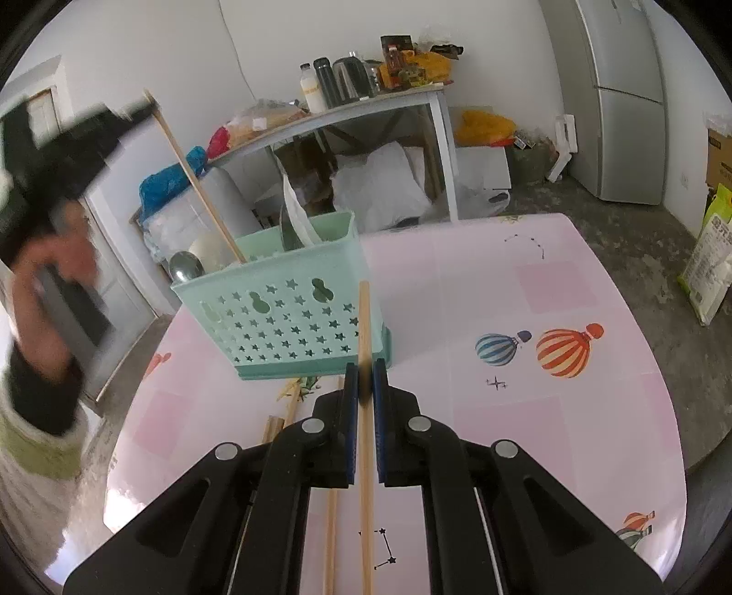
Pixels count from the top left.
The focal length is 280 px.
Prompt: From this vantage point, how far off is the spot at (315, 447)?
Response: 7.3 centimeters.

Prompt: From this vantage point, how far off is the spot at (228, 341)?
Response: 27.1 centimeters.

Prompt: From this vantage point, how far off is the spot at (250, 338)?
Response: 26.3 centimeters.

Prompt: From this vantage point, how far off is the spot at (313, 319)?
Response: 23.9 centimeters.

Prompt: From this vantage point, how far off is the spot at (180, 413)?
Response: 28.7 centimeters.

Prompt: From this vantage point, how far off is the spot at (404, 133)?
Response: 164.6 centimeters.

